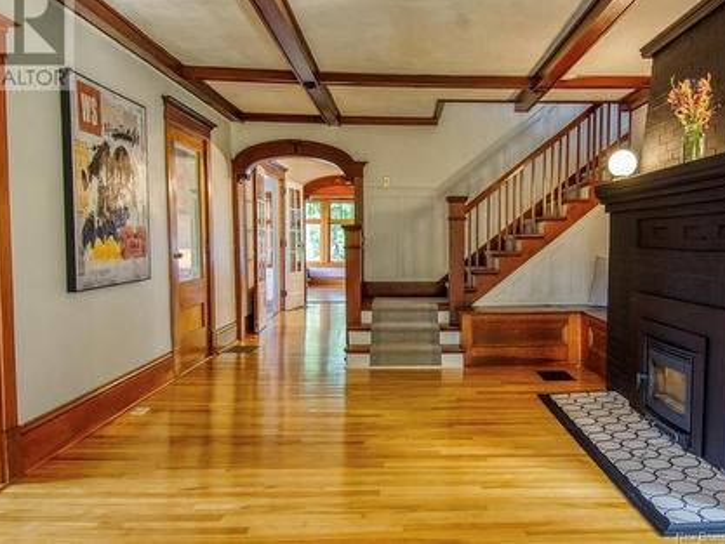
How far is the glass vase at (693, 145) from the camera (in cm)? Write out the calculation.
Edges: (693, 128), (693, 160)
Actual size: about 19.8 cm
Size in the image = 160 - 128 = 32 px
Focal length: about 500 px
Depth = focal length * actual size / size in the image = 500 * 19.8 / 32 = 309.4 cm
